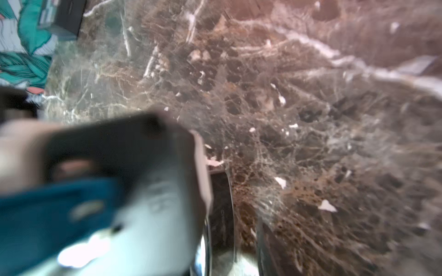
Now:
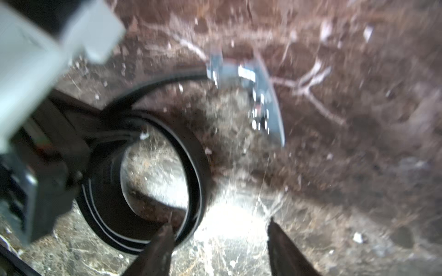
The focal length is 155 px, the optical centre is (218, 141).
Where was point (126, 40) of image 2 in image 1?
[208, 44]
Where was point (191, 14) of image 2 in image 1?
[307, 1]
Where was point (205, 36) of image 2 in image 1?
[331, 27]
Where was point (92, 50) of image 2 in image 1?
moved
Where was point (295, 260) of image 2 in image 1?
on the gripper
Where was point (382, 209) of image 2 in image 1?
out of view
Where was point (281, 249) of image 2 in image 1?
on the gripper
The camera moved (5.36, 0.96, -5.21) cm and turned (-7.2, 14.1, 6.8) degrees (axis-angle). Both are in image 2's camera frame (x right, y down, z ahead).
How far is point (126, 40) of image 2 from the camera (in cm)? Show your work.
Match in image 1: (208, 44)
Lens distortion: small, but non-square pixels can throw off triangulation
Depth by eye ≈ 18.3 cm
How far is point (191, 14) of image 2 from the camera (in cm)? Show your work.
Match in image 1: (307, 1)
Lens distortion: small, but non-square pixels can throw off triangulation
Depth by eye ≈ 16.3 cm
